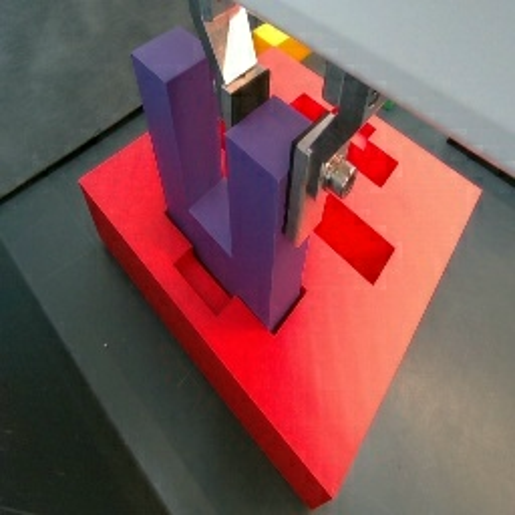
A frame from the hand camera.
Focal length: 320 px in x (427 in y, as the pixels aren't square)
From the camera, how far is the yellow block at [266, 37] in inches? 15.1 in
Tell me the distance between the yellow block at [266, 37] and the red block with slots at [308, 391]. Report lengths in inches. 13.1 in
